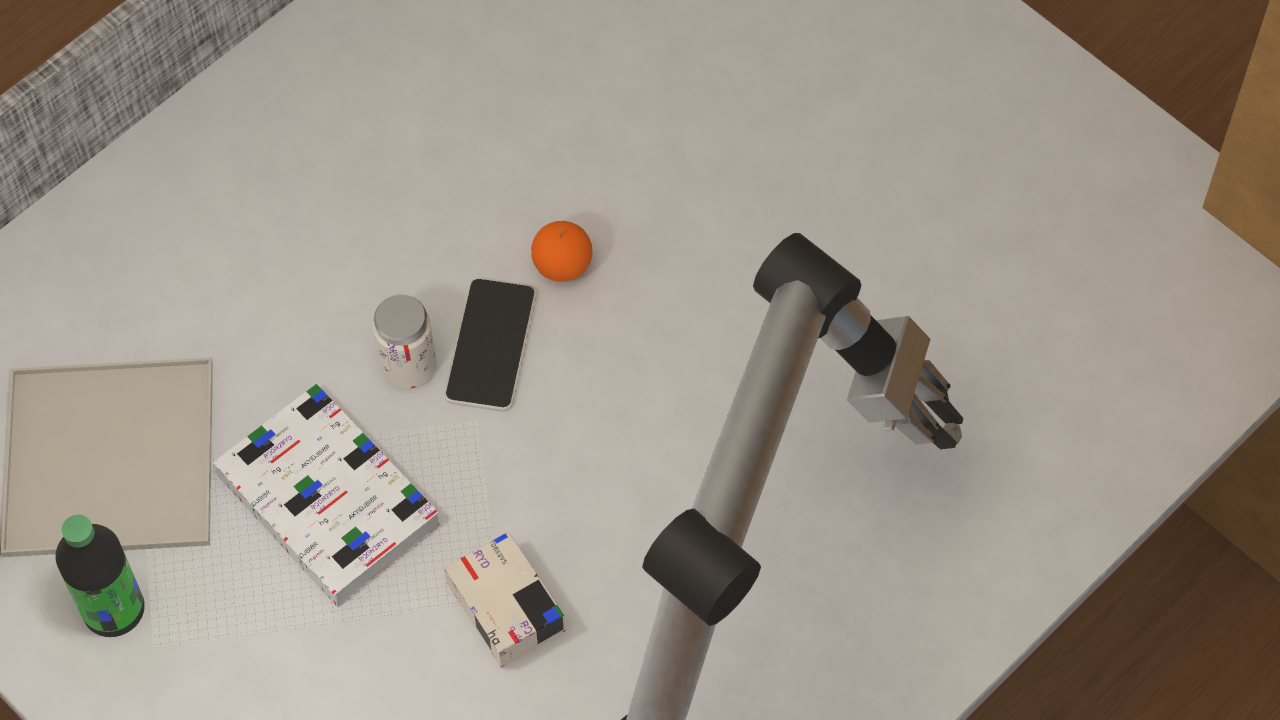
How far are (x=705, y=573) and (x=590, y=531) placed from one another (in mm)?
603

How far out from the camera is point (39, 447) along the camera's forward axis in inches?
118.43

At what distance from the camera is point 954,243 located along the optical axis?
10.234 feet

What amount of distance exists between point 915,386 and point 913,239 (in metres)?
0.444

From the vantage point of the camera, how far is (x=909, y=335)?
2711mm

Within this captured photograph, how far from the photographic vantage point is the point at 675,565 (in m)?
2.375

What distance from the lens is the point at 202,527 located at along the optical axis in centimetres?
296.1

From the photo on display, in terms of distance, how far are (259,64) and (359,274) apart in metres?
0.311

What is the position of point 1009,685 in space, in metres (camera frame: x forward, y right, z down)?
(3.544, 0.471, 0.415)

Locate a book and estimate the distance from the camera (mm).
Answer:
[327,494], 2944 mm

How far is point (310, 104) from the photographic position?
10.550ft

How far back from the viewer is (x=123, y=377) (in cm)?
304.7

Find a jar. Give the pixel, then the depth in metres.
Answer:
[404, 341], 2.945 metres

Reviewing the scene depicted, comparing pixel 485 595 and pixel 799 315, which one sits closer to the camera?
pixel 799 315

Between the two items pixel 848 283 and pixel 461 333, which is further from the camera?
pixel 461 333

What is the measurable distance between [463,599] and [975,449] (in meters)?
0.578

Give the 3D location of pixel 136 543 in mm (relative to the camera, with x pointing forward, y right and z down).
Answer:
(2943, -534, 194)

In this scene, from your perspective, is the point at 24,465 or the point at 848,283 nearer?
the point at 848,283

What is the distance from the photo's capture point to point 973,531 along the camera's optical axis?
9.689 ft
